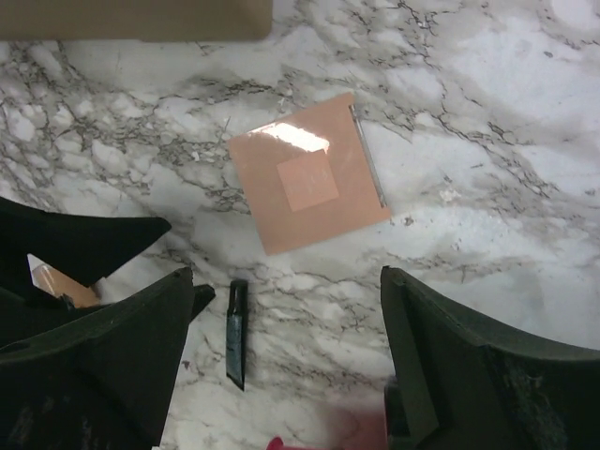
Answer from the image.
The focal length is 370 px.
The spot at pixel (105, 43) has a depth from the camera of 31.1 cm.
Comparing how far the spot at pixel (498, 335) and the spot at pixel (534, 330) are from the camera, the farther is the spot at pixel (534, 330).
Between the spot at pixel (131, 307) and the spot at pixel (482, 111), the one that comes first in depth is the spot at pixel (131, 307).
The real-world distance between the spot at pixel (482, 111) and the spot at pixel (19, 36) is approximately 38.3 cm.
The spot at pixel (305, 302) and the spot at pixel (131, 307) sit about 22.8 cm from each other.
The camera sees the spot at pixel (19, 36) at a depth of 30.8 cm.
